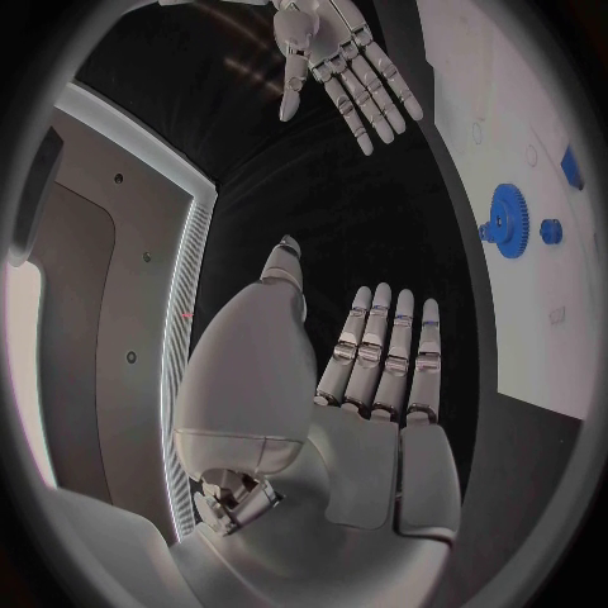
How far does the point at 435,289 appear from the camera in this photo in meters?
0.428

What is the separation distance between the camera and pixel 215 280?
3.533 ft

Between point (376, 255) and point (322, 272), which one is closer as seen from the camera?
point (376, 255)

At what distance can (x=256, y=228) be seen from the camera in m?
0.928

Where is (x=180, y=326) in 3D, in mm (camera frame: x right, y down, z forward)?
(-950, 125, 1098)

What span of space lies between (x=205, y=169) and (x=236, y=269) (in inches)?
42.27

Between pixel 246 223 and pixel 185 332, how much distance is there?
79.9 cm

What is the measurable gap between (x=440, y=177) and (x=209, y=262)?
4.701ft

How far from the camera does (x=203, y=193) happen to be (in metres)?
1.300

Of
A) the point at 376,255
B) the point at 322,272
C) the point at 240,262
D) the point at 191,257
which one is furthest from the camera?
the point at 191,257

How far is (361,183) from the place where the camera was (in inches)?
24.52

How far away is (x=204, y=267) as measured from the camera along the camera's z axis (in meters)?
1.229

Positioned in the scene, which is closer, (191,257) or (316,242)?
(316,242)

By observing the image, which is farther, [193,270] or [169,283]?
[193,270]

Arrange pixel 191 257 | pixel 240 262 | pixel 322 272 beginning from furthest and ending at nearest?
pixel 191 257
pixel 240 262
pixel 322 272

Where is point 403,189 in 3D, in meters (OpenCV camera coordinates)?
(0.351, -0.340, 0.526)

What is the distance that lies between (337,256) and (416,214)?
1.005ft

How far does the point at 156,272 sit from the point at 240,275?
0.726 meters

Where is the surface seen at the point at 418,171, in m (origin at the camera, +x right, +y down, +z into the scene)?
(0.419, -0.404, 0.502)

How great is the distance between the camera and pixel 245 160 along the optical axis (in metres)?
1.257

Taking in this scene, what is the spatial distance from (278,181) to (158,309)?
108.0 cm

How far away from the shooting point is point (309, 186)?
77.1 cm

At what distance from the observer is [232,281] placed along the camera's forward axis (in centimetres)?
95.9
